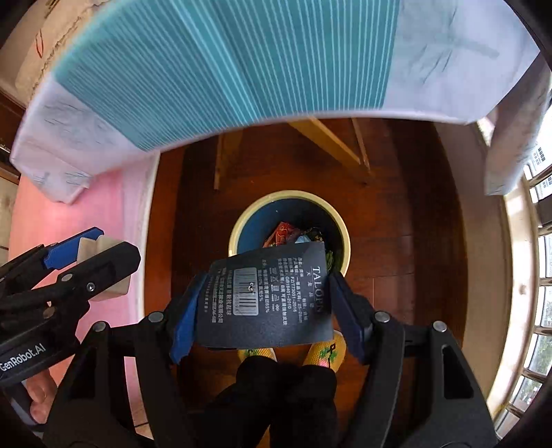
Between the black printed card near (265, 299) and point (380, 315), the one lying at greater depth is the black printed card near (265, 299).
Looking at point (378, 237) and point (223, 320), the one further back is point (378, 237).
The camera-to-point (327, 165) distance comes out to 66.2 cm.
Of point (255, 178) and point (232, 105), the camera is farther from point (255, 178).
